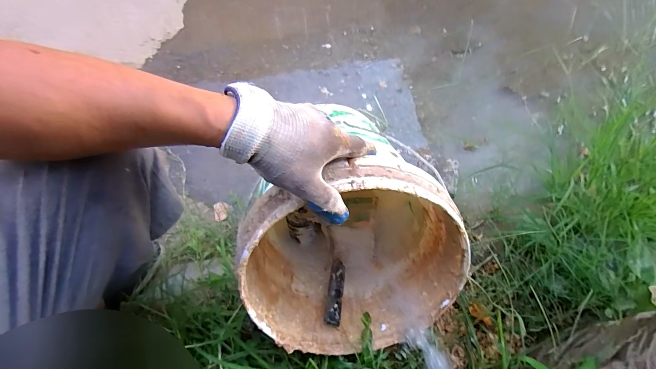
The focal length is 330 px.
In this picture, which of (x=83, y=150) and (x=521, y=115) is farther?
(x=521, y=115)

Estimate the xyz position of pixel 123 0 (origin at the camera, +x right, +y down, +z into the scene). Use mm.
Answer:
(-731, -656, 1166)

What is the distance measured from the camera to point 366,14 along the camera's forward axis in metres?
1.081

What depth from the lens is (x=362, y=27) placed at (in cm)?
100.7

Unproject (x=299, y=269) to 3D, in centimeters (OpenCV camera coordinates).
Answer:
(-5.0, 15.1, 58.1)

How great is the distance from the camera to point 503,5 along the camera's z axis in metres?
1.030

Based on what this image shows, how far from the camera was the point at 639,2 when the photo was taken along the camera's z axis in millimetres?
1010

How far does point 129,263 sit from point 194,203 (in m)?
0.430

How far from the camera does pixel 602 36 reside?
0.929 meters

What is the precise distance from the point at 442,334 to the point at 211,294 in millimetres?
421

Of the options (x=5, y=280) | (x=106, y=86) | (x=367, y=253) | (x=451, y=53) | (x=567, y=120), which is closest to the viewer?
(x=106, y=86)

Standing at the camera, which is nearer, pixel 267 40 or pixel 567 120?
pixel 567 120

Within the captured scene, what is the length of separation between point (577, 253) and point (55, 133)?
27.45 inches

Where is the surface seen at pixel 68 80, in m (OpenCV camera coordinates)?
(-0.199, -0.079, 0.250)

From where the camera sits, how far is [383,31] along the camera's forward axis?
1022mm

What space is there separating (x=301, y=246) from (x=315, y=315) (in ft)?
0.405

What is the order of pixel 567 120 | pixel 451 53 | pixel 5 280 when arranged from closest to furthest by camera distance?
pixel 5 280
pixel 567 120
pixel 451 53

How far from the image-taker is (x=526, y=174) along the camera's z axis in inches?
30.59

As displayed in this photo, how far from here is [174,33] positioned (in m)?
1.055

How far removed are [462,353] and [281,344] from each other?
0.308m

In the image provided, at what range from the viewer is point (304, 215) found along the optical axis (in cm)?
57.2

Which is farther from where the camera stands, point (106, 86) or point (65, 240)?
point (65, 240)

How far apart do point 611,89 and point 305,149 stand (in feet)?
3.206
